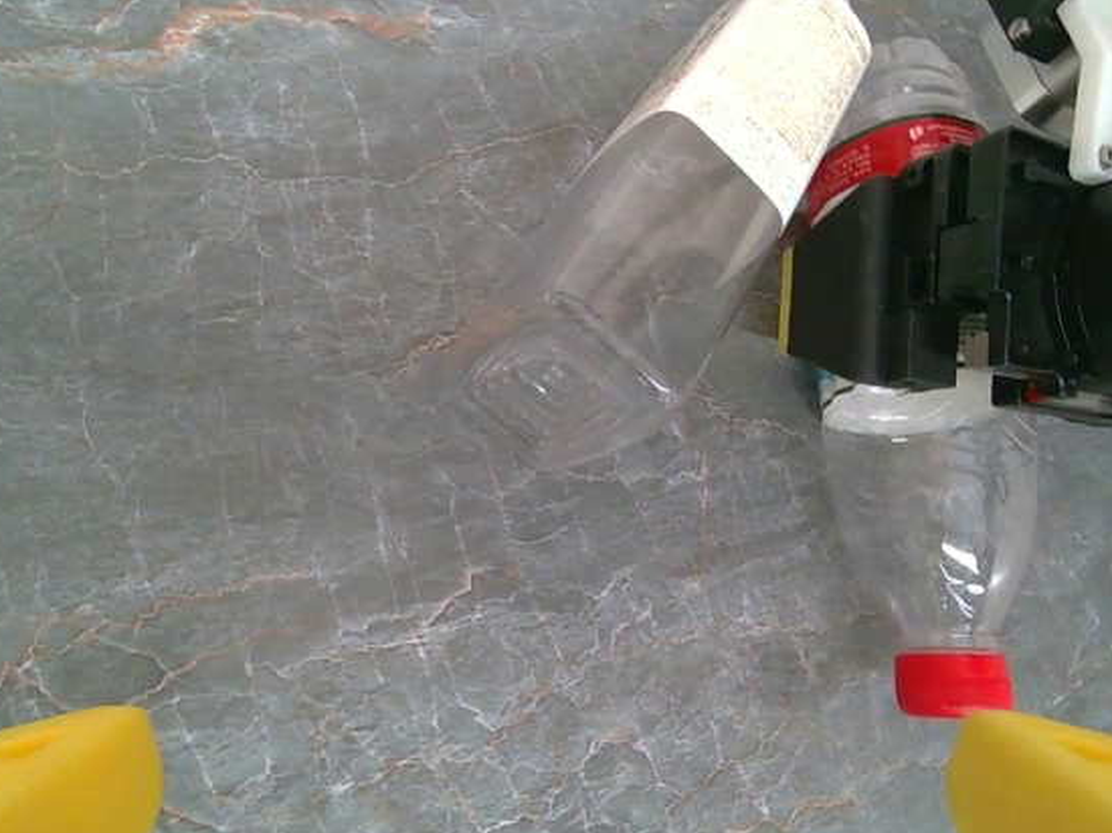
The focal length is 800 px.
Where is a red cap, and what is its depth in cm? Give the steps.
Pixel: (953, 682)
Opposite edges: (894, 685), (1011, 685)
Apparent span = 1011 - 894 = 117 px
Actual span ≈ 3.3 cm
Distance from the camera = focal length * actual span / apparent span = 800 * 3.3 / 117 = 22.6 cm
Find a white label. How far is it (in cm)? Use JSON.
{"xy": [763, 98], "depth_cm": 21.0}
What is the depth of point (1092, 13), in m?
0.205
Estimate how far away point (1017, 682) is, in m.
0.307
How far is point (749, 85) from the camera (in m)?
0.208
